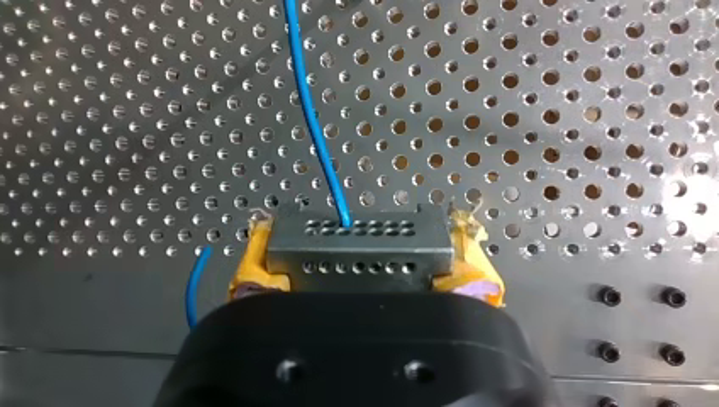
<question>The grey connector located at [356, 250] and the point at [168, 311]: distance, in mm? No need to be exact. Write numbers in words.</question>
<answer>Two hundred fifty millimetres</answer>
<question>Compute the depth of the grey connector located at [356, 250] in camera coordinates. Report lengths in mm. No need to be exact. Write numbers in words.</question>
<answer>One hundred twenty-two millimetres</answer>
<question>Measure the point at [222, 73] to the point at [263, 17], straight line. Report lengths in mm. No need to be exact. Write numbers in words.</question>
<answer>Forty-one millimetres</answer>
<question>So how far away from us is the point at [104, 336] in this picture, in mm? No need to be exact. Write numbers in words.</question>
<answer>Three hundred forty-six millimetres</answer>
